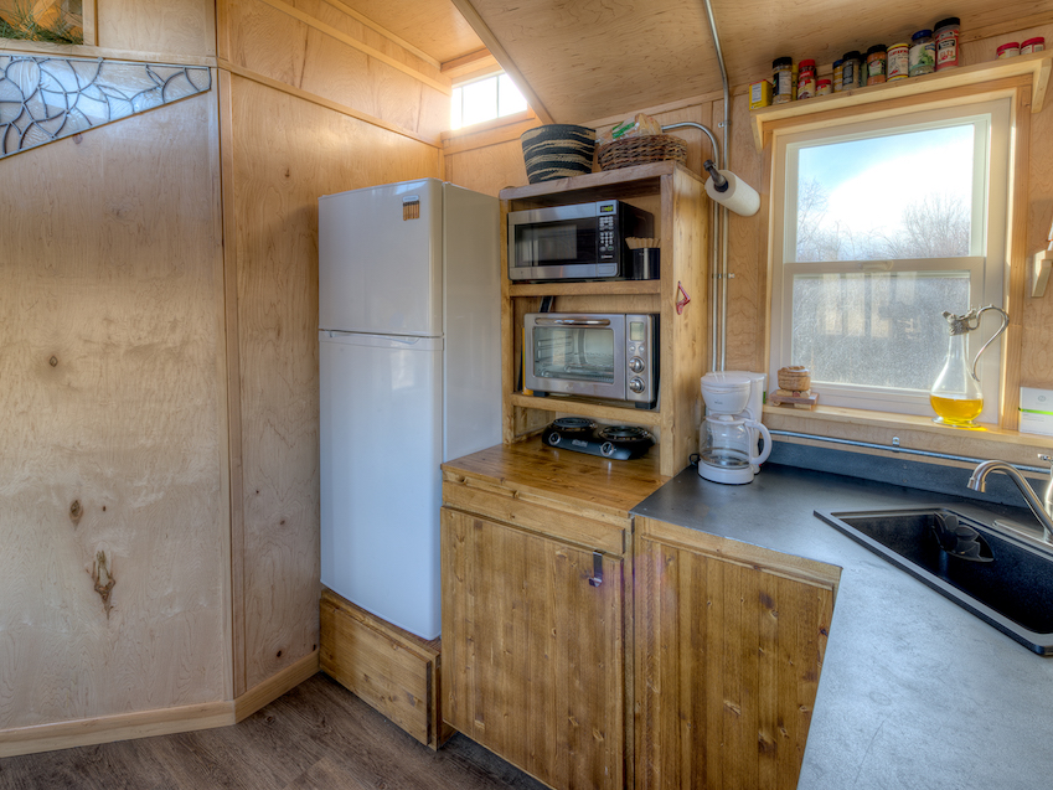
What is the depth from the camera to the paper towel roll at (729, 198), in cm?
176.6
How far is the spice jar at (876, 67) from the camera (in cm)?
165.9
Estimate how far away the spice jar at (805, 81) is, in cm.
175.8
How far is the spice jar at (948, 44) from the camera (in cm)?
154.7
